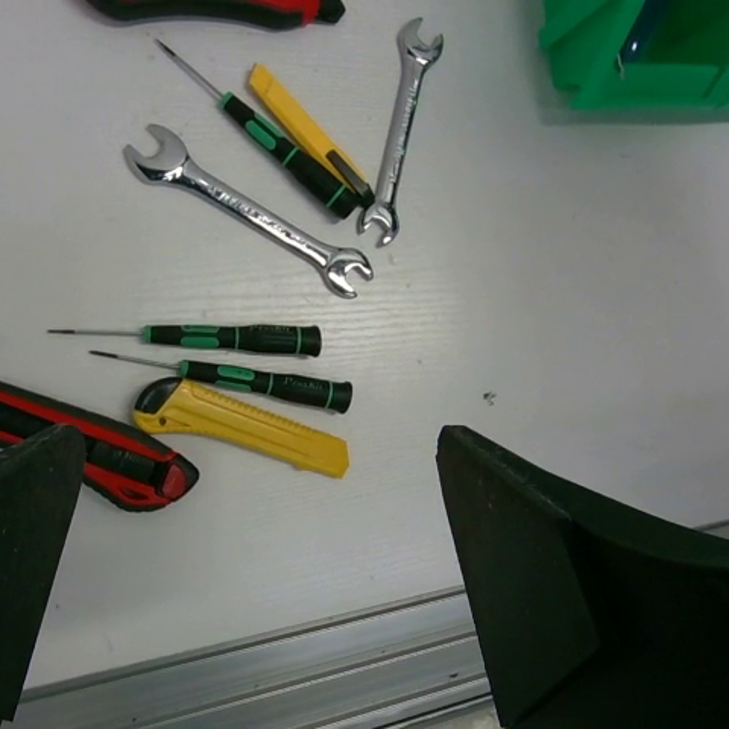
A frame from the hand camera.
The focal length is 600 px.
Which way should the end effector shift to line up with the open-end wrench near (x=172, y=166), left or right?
left
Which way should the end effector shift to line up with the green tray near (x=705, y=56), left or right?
right
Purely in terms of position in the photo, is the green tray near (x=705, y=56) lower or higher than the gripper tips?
higher
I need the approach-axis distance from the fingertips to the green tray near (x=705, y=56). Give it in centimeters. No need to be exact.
34
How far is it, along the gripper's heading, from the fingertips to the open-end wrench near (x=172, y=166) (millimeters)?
211
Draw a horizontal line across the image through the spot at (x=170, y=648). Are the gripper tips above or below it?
above
